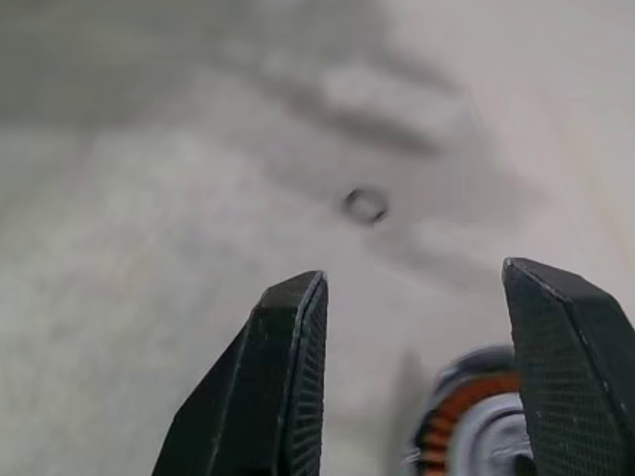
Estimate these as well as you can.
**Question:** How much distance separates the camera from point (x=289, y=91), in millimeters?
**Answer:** Approximately 308 mm.

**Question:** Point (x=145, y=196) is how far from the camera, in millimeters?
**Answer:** It's about 243 mm away.

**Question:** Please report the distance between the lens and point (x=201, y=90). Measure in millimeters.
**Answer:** Maybe 293 mm.

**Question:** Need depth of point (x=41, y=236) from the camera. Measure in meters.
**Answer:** About 0.223 m from the camera.

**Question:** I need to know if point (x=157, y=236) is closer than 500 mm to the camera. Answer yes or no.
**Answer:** yes

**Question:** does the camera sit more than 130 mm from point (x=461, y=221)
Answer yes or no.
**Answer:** yes

